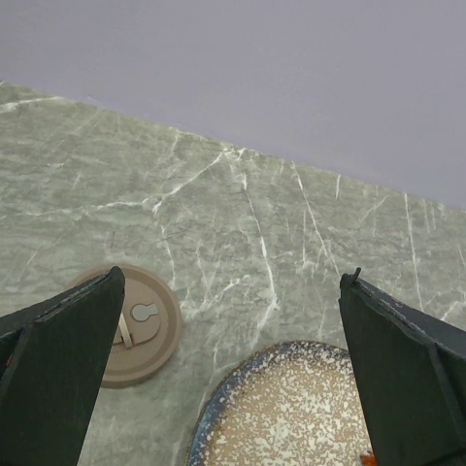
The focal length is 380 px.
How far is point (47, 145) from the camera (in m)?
0.448
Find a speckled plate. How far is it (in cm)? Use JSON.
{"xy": [286, 408], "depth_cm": 37.6}
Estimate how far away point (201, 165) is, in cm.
53.4
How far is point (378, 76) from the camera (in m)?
0.524
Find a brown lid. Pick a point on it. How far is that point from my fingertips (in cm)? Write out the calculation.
Where the fingertips would meet: pixel (230, 280), depth: about 14.9 cm
Brown lid: pixel (148, 334), depth: about 35.4 cm
Forward = object depth - fingertip depth = 35.4 - 14.9 = 20.5 cm
Right of the fingertips: about -8.5 cm
Down from the fingertips: about 7.5 cm
Distance = sqrt(forward^2 + right^2 + down^2) = sqrt(20.5^2 + (-8.5)^2 + 7.5^2) = 23.4 cm
